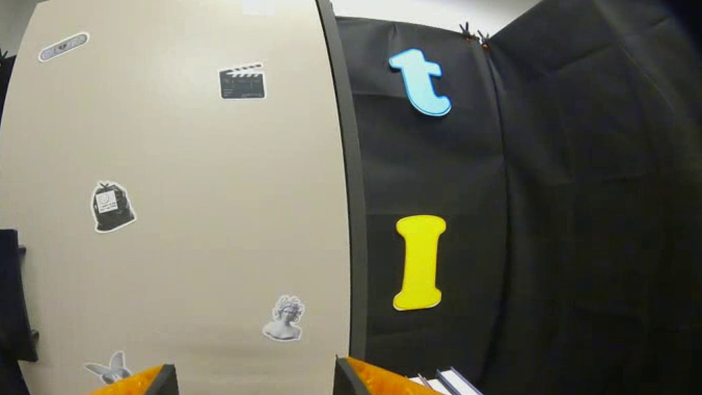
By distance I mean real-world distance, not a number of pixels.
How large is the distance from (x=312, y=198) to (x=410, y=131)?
0.689 metres

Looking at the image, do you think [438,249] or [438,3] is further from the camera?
[438,3]

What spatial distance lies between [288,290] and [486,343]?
0.917 m

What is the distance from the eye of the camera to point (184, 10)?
0.917ft

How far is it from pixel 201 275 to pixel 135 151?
5.59 inches

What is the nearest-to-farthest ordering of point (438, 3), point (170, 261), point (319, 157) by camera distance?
point (170, 261) < point (319, 157) < point (438, 3)

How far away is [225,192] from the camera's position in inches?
10.71

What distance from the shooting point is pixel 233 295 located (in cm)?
26.4

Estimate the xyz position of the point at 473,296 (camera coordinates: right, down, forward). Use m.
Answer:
(0.383, 0.316, 0.918)

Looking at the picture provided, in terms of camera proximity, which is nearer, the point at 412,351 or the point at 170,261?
the point at 170,261

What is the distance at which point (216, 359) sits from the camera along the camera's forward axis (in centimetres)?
25.2

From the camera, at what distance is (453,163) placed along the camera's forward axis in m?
0.944

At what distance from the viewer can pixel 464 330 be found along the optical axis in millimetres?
905

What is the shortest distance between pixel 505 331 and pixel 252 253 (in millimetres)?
940

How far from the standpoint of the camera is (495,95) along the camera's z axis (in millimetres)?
1024

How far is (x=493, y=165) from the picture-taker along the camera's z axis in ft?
3.210

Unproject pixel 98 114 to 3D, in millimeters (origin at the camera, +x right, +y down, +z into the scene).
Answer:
(-228, -95, 237)

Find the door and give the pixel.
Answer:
(176,239)
